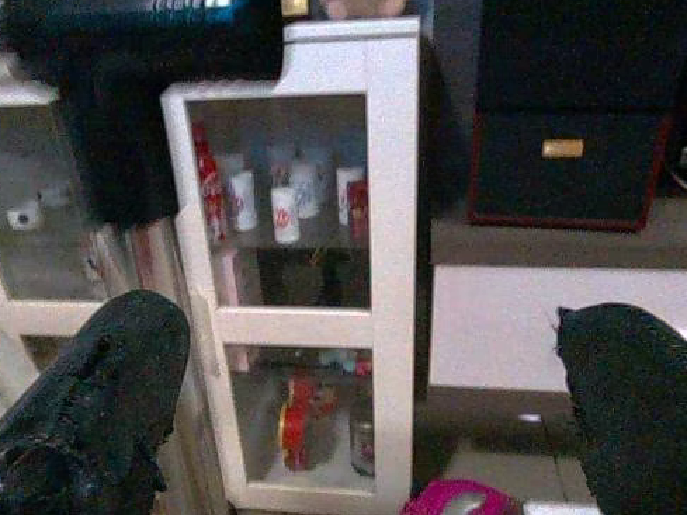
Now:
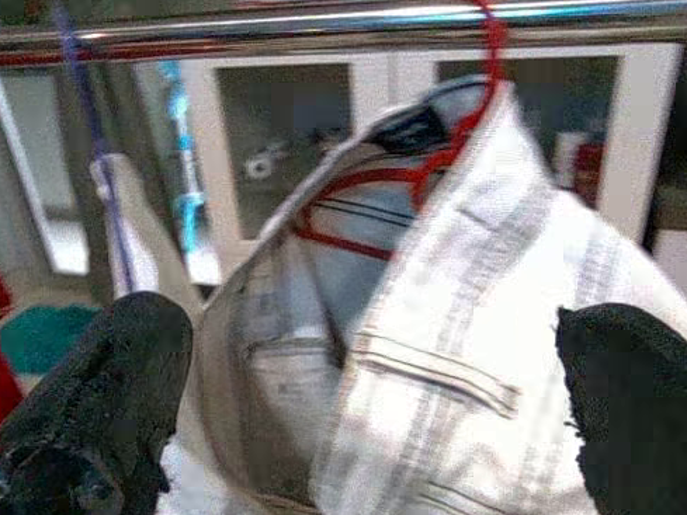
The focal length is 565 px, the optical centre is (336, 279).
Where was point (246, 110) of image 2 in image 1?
[2, 154]
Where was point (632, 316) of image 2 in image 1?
on the gripper
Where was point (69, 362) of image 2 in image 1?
on the gripper
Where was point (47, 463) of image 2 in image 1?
on the gripper
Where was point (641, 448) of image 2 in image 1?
on the gripper
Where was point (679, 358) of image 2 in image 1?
on the gripper
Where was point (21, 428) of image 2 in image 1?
on the gripper
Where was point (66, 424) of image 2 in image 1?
on the gripper
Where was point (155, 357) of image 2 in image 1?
on the gripper
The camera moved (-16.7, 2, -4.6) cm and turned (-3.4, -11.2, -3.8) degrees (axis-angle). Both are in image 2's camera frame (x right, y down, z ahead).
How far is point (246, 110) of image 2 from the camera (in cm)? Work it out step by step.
Match in image 1: (2, 154)
Lens distortion: small
Corrected for the turn = (2, 154) rotated by (3.4, 11.2, 3.8) degrees = (142, 114)
Shift in x = 142 - 246 = -104 px
Pixels from centre = 142 - 336 = -194 px
Depth = (focal length · move right - pixels from centre · move ahead) / shift = (565 · (-16.7) - (-194) · (-4.6)) / (-104) = (-9435.5 - 892.4) / (-104) = -10327.9 / (-104) = 99.3 cm
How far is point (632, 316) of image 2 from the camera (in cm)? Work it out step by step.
Match in image 1: it moves with the camera, so can't triangulate
Depth ≈ 8.6 cm
